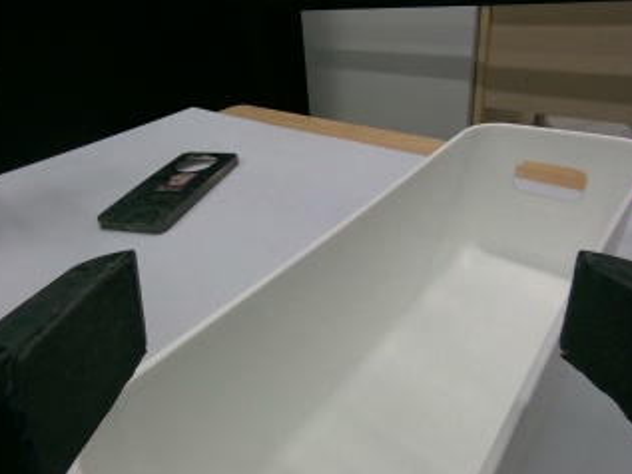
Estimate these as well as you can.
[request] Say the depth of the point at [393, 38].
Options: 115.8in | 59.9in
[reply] 59.9in
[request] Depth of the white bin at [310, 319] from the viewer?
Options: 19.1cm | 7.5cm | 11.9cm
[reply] 19.1cm
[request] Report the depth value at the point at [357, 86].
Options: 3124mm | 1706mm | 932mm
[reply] 1706mm
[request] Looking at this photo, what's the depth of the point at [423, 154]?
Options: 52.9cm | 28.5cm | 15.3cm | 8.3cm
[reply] 52.9cm
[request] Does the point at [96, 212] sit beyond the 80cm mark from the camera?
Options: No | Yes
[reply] No
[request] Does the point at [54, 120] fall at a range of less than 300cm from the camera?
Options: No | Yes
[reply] Yes
